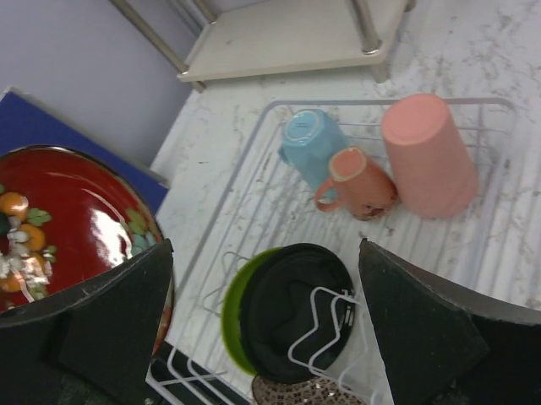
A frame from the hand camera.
Along the horizontal axis, is the end effector right of the black plate @ column 292, row 312?
no

Would the gripper's fingertips need to travel 50cm or less in a straight line to reach the light blue cup @ column 308, row 143?
yes

To be centred horizontally in the shot, must the dark red flowered plate @ column 68, row 211 move to the right or to the left?
right

The tall pink cup @ column 427, row 152: which way does the light blue cup @ column 308, row 143 have to move to get there, right or left?
right

to line up with the lime green plate @ column 232, row 316, should the gripper go left or right?
left

Getting the lime green plate @ column 232, row 316 to the small salmon mug @ column 358, row 181 means moving it which way on screen, right or left?
right

In the image, is the light blue cup @ column 308, row 143 down or up with respect to the dark red flowered plate @ column 68, row 211?
up

